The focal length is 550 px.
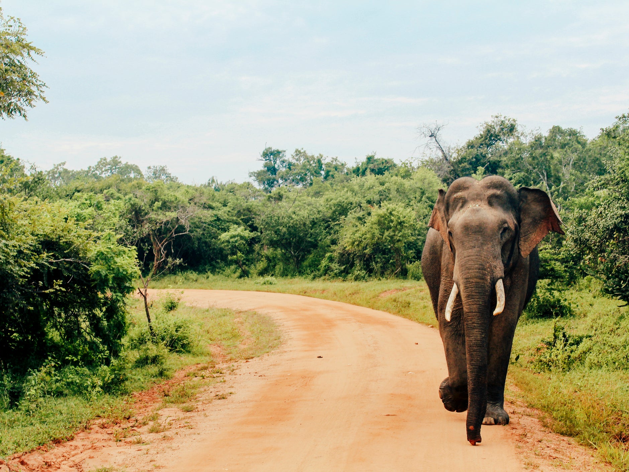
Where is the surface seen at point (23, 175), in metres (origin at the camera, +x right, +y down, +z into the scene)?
(-15.79, -3.30, 29.51)

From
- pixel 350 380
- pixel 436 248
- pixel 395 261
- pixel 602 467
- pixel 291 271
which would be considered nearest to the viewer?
pixel 602 467

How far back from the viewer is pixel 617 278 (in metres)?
12.5

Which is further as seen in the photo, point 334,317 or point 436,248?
point 334,317

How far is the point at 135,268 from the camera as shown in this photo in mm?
10683

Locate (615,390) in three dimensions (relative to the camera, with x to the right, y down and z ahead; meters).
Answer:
(4.73, 2.42, 8.77)

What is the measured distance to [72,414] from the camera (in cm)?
773

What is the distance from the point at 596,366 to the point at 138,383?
27.9ft

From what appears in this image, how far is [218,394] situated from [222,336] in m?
6.12

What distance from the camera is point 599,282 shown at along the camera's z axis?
1671 cm

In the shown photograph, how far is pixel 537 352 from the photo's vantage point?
37.6 ft

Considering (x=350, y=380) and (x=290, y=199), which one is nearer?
(x=350, y=380)

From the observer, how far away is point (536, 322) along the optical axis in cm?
1490

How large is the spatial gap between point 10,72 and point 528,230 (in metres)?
8.10

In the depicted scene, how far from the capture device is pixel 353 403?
7997mm

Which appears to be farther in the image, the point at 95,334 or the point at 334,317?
the point at 334,317

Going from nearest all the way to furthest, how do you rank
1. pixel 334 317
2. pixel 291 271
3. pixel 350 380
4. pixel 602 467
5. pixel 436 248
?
pixel 602 467, pixel 436 248, pixel 350 380, pixel 334 317, pixel 291 271

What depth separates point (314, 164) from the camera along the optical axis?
7440cm

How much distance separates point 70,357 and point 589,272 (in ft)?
45.4

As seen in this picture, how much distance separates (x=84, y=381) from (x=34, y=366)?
1.37 meters

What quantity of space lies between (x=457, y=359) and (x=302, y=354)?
6.12 metres

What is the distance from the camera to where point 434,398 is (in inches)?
324

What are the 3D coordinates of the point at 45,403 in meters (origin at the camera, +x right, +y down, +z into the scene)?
(-3.99, 2.48, 8.08)
